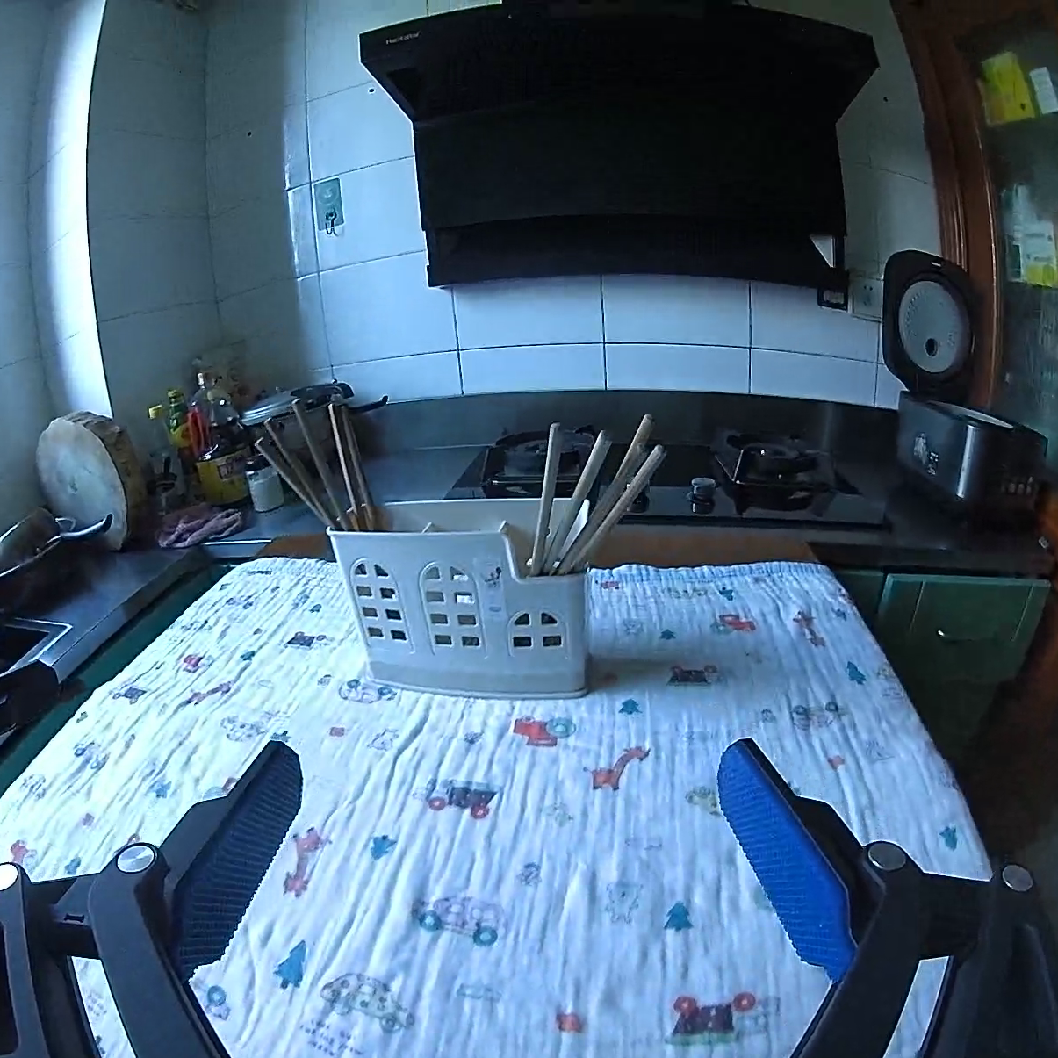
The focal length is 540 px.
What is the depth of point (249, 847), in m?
0.084
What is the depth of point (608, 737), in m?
0.379
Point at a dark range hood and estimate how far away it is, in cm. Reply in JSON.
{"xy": [583, 136], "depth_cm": 76.5}
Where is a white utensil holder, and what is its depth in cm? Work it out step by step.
Pixel: (446, 604)
Endpoints: (455, 500), (460, 694)
Size in pixels = √((460 - 455)² + (694 - 500)²) = 194 px
Actual size ≈ 15.6 cm
Depth = focal length · actual size / size in pixels = 540 · 15.6 / 194 = 43.4 cm
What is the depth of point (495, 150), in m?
0.808
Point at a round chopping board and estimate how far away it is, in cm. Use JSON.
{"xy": [90, 469], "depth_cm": 77.3}
